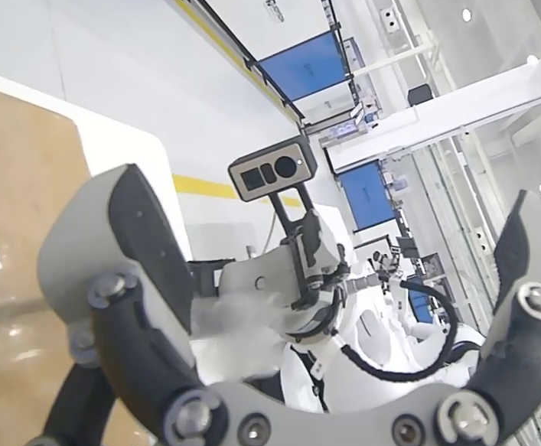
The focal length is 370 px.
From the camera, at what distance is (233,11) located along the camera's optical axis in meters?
3.138

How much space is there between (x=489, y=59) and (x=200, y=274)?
10.007 meters

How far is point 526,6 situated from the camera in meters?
6.911

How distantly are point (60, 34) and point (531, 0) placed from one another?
31.395ft

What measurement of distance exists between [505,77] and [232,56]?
6.303 metres

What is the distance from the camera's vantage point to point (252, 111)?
3.804 metres

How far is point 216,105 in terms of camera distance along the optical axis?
9.637ft

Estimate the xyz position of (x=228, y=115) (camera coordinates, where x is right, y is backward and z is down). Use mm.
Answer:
(-355, -3091, -904)

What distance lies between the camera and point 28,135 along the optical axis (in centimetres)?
22.2

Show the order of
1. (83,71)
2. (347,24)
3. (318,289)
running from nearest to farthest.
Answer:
(318,289) → (83,71) → (347,24)

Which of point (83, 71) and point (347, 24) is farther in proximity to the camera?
point (347, 24)

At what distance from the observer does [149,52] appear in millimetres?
2135

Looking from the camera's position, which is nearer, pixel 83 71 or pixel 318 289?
pixel 318 289

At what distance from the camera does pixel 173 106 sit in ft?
7.373

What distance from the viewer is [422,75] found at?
27.158 ft

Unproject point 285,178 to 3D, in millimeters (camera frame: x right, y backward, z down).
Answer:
(12, -296, -36)

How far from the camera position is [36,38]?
1.368m

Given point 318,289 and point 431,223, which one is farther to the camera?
point 431,223

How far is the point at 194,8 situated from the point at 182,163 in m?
1.674

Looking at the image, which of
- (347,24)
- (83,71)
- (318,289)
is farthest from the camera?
(347,24)

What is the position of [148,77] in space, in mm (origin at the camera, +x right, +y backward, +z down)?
(-680, -2062, -809)

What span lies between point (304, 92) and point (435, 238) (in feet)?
18.676

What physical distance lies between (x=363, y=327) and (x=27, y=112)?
307mm
